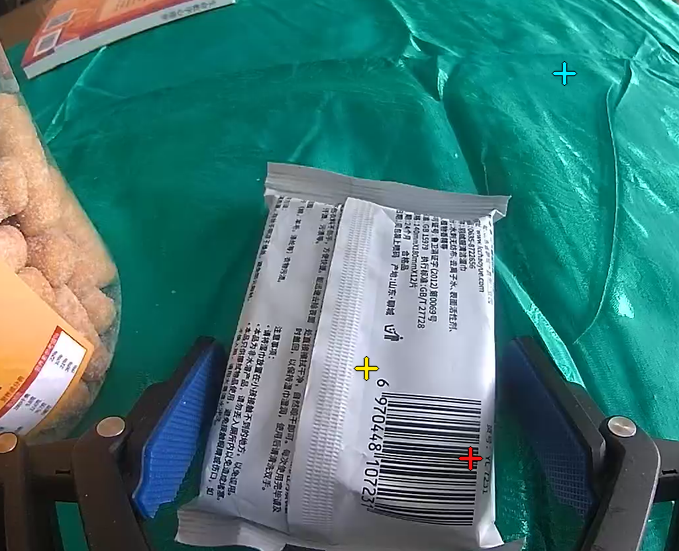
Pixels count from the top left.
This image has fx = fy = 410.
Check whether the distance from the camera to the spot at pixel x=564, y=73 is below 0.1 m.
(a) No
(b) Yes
a
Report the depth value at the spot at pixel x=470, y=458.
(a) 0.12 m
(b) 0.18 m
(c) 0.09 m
c
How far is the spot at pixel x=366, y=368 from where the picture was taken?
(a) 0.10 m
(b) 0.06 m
a
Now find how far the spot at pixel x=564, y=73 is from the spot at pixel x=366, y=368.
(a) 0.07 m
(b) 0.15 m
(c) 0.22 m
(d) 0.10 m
c
